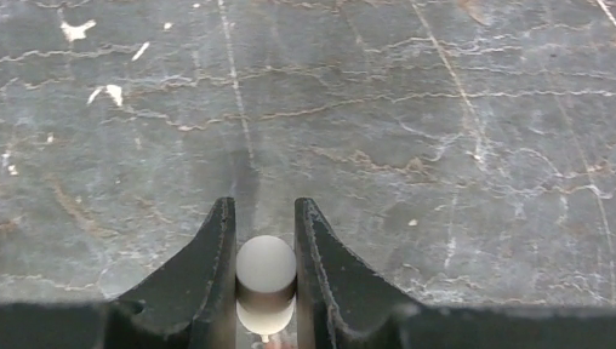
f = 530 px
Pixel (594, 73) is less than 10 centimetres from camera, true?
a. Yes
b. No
b. No
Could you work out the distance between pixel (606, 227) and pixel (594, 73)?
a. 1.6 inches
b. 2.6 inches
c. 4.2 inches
b. 2.6 inches
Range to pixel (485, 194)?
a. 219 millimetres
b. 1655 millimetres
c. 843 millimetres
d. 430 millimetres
a. 219 millimetres
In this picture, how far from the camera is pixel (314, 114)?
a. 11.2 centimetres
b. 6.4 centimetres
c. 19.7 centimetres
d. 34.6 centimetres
c. 19.7 centimetres
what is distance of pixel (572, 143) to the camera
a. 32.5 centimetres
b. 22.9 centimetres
b. 22.9 centimetres
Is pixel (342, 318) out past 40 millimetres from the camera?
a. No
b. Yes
b. Yes
